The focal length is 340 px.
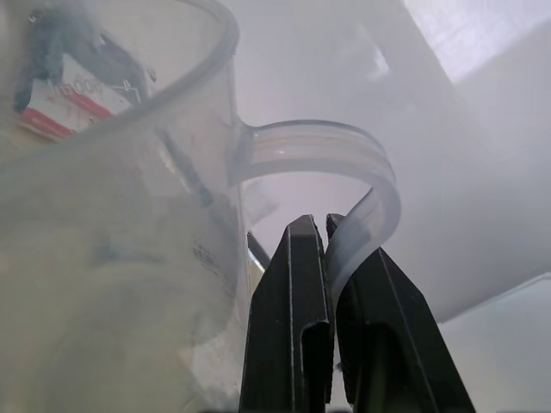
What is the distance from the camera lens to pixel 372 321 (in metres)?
0.061

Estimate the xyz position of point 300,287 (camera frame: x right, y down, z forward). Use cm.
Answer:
(0.5, 1.6, 6.6)

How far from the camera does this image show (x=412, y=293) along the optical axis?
67 mm

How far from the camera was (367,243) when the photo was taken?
73mm

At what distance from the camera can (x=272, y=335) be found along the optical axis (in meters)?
0.060

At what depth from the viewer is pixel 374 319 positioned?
0.202 ft

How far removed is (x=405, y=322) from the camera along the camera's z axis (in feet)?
0.203

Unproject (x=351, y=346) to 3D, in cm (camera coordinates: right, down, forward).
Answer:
(1.5, 2.7, 6.6)

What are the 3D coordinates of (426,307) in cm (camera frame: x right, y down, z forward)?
(3.0, 2.0, 6.6)

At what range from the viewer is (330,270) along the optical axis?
73mm

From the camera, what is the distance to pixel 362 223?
0.235 ft

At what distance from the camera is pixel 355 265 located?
7.1 centimetres
